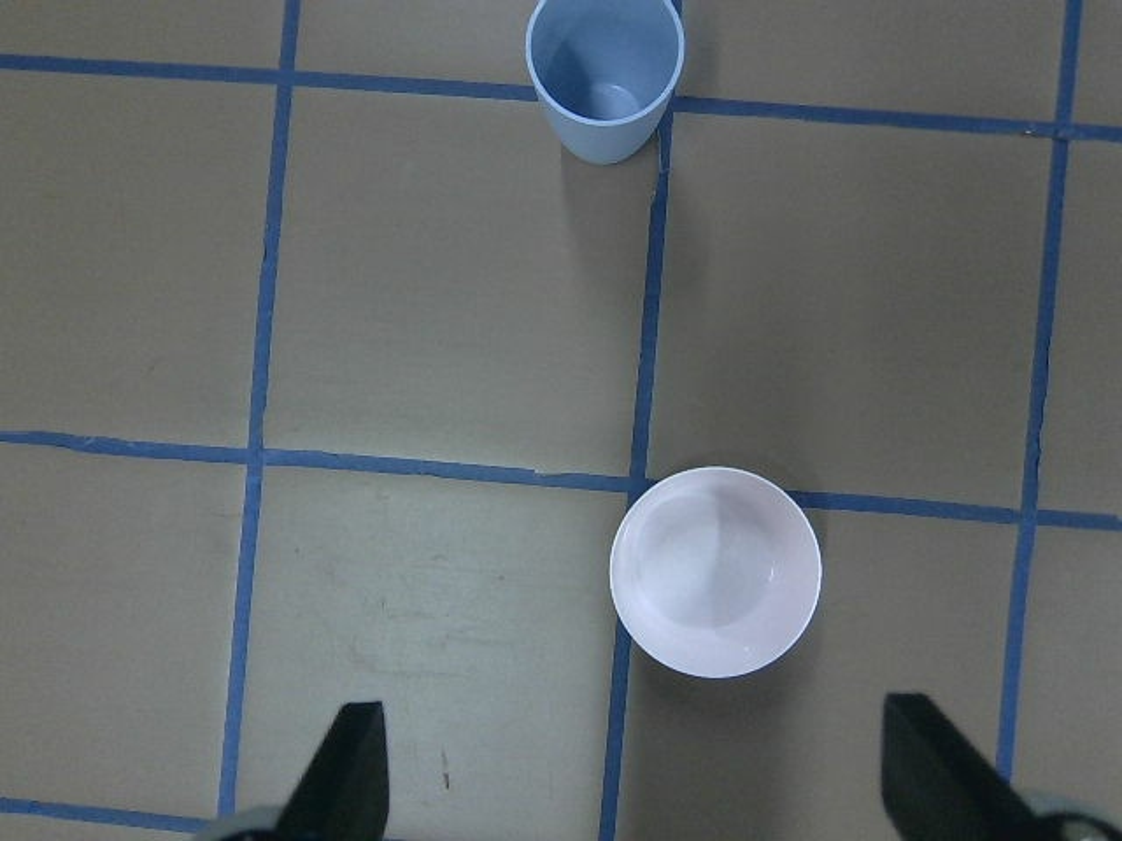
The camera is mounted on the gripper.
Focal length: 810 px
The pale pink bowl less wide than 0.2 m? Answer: yes
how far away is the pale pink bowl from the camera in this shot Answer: 0.497 m
